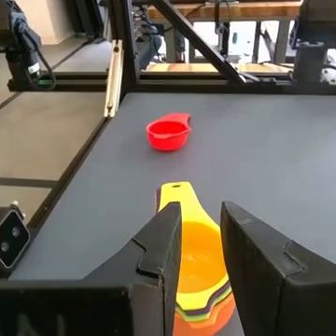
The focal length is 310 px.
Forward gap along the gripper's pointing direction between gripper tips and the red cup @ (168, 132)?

0.363 m

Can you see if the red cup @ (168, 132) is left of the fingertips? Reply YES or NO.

YES

